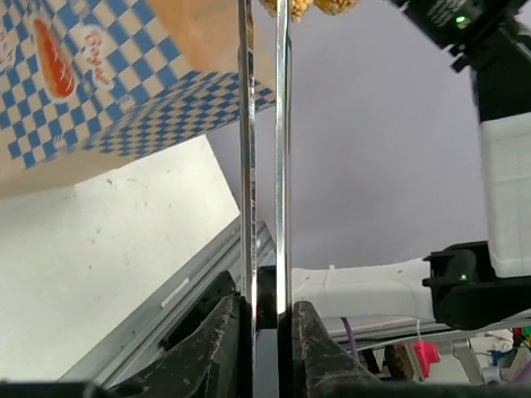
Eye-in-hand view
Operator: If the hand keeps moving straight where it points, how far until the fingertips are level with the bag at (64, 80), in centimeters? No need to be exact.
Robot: 21
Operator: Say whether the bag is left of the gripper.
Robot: yes
